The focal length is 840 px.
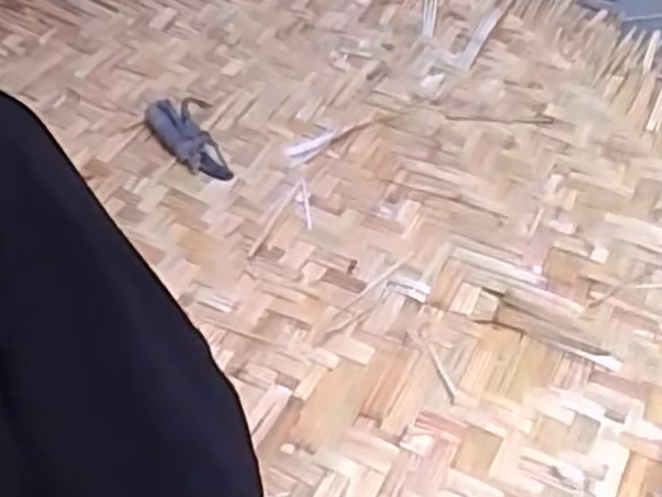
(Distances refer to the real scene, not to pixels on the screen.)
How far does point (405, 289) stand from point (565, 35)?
56.4cm

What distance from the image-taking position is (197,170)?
3.250 feet

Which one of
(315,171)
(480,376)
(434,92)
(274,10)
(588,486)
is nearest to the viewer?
(588,486)

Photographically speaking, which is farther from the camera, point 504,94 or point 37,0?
point 37,0

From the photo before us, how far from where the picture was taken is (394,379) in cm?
77.0

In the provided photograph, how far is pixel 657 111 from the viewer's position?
1054 mm

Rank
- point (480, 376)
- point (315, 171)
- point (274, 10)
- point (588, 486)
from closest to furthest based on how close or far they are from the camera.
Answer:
point (588, 486) → point (480, 376) → point (315, 171) → point (274, 10)

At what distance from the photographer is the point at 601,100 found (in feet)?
3.506

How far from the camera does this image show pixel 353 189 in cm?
96.5

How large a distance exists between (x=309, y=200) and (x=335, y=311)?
172 millimetres

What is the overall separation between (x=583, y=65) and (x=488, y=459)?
2.092 ft

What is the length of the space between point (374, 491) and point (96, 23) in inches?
31.91

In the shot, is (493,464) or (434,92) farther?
(434,92)

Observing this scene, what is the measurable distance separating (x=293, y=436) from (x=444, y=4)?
0.729 meters

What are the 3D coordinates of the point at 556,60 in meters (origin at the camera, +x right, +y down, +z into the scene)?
(0.309, -0.256, 1.142)

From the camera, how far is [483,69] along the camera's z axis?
1.128m

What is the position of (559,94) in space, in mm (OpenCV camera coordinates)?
(296, -199, 1083)

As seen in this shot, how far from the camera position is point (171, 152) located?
3.287ft

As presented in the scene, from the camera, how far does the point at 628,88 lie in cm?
109.2

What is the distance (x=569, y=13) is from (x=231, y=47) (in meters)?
0.517

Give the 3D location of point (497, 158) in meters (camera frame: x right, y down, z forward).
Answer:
(0.198, -0.107, 0.998)

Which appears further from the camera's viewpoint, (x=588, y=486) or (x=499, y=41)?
(x=499, y=41)

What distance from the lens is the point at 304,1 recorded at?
1.245 m
